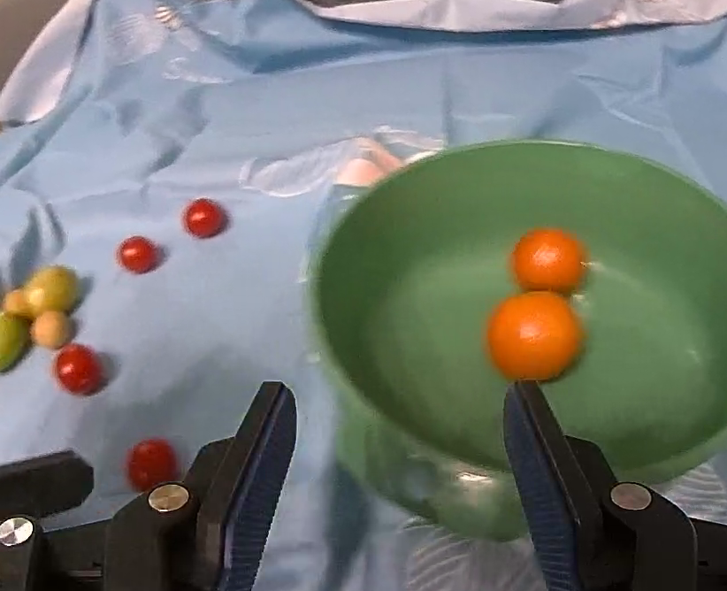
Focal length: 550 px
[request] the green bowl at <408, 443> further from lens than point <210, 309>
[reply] no
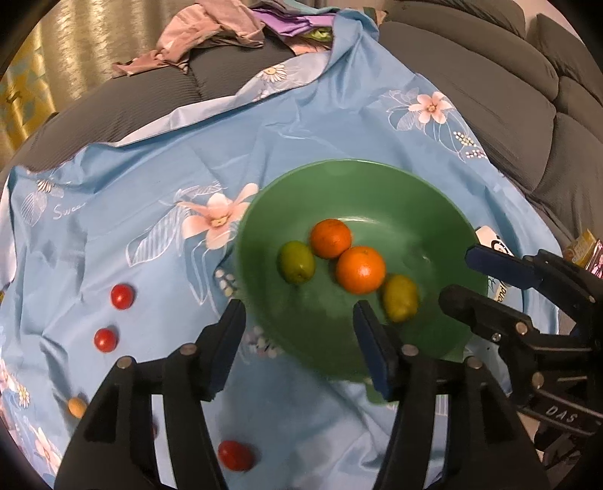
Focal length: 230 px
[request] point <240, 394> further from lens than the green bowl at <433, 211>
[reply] no
